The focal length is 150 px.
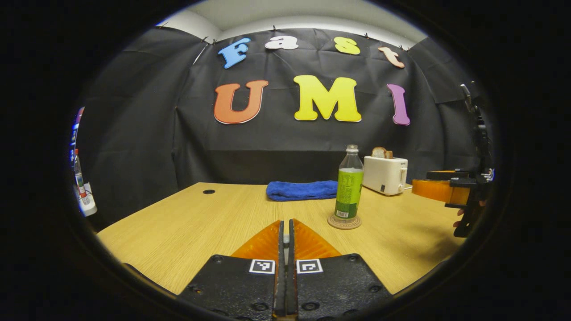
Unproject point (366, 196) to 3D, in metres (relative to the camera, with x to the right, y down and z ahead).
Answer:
(0.304, 0.145, 0.464)

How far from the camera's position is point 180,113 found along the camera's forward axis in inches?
25.43

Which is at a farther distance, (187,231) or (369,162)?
(369,162)

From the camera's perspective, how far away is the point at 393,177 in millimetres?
412

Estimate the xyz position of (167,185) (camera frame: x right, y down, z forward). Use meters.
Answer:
(-0.689, 0.148, 0.616)

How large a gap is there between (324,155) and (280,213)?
39.4 centimetres

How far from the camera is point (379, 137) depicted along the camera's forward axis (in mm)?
625

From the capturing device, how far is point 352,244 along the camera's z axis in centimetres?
21.1

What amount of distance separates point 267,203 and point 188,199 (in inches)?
11.92

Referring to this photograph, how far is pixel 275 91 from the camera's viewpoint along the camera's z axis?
0.649 meters

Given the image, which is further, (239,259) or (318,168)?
(318,168)

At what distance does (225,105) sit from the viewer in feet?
2.198

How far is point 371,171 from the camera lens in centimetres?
53.2

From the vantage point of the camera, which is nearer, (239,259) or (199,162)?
(239,259)

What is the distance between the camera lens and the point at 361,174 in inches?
11.03

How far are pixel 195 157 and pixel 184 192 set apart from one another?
0.284 meters

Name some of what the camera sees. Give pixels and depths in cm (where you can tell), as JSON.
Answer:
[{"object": "wooden table", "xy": [187, 232], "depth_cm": 22.8}, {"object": "round coaster", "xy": [344, 226], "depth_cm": 28.2}, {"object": "white toaster", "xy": [385, 174], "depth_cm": 44.1}, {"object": "side shelf", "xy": [84, 207]}, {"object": "folded blue towel", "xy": [301, 190], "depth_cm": 52.7}, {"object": "capless water bottle", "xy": [348, 183]}]

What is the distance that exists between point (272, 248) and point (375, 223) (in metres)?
0.310
